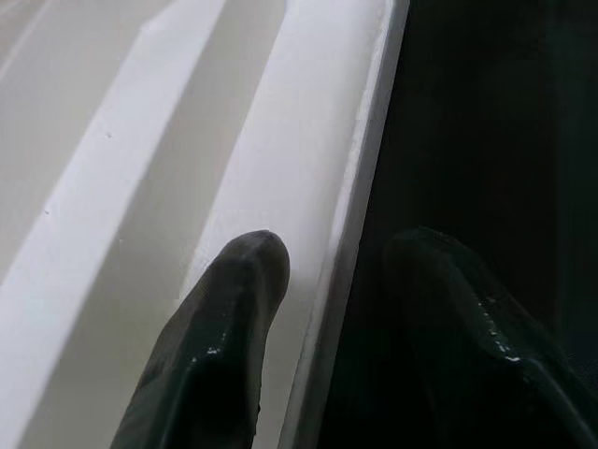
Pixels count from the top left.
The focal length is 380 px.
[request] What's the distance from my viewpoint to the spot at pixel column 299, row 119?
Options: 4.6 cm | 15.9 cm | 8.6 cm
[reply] 15.9 cm
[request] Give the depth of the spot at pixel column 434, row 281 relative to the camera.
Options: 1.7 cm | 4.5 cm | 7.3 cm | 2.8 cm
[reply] 7.3 cm
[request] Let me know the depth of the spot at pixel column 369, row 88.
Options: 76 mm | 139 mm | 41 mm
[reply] 139 mm
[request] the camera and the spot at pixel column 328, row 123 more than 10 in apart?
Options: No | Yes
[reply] No
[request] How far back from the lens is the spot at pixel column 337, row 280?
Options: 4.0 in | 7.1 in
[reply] 4.0 in
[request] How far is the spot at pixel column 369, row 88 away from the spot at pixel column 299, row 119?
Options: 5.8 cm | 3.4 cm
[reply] 3.4 cm
